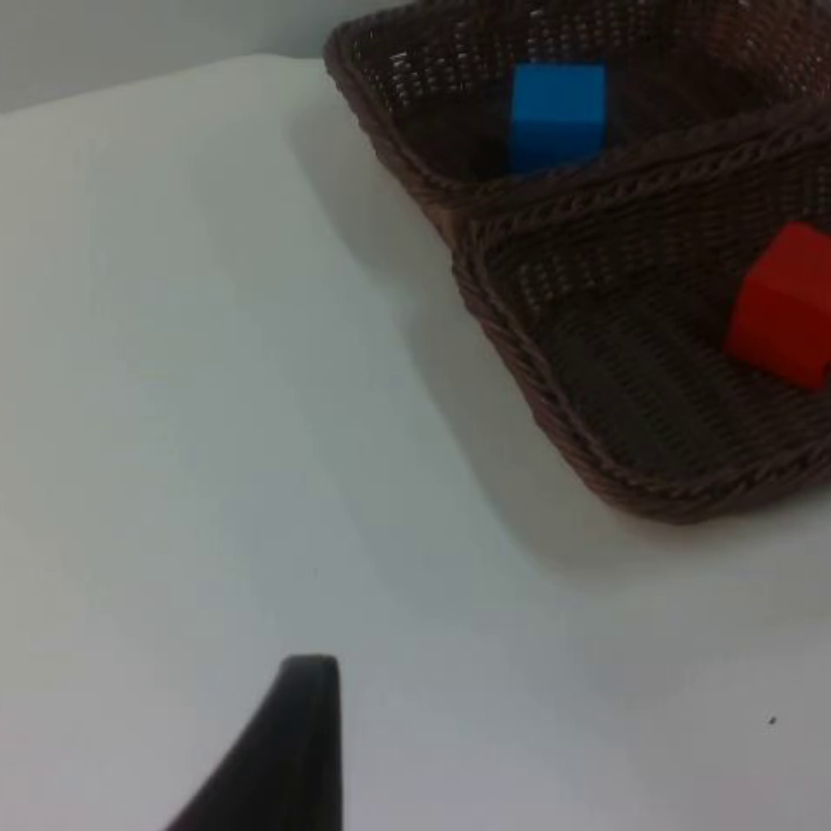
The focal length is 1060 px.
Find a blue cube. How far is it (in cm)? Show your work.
Position in the image: (556, 116)
Opposite edges: (509, 118), (606, 118)
Apparent size = 606 - 509 = 97 px
Physical size: about 5.1 cm
Depth = focal length * physical size / apparent size = 1060 * 5.1 / 97 = 55.7 cm
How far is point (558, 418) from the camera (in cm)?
43.9
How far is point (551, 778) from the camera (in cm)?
40.6
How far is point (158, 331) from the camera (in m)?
0.578
